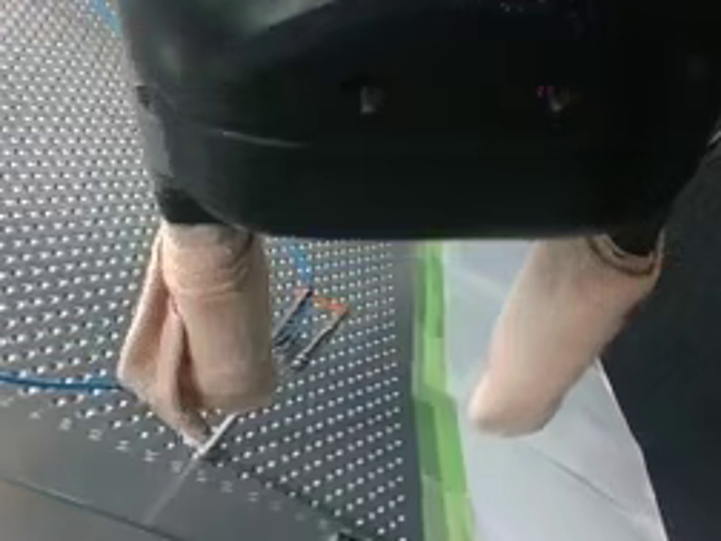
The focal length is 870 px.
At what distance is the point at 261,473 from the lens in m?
0.631

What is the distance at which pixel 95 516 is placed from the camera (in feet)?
1.733

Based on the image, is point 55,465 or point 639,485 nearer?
point 55,465

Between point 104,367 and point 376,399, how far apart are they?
0.256 m

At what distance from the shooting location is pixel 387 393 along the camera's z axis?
787mm

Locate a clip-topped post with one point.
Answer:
(310, 324)

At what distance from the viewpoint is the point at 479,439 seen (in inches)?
32.31

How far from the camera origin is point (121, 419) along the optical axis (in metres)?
0.593

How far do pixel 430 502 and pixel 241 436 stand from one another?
6.95 inches

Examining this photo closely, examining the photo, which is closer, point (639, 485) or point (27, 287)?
point (27, 287)

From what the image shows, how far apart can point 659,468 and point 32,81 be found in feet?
2.624

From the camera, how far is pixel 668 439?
40.59 inches

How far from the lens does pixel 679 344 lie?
3.497 feet

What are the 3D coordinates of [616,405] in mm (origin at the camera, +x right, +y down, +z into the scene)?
(309, 163, 1051)

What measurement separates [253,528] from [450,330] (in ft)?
1.303

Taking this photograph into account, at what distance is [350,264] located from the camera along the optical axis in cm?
91.1

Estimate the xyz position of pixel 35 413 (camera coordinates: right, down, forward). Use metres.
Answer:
(-0.211, 0.093, 0.556)
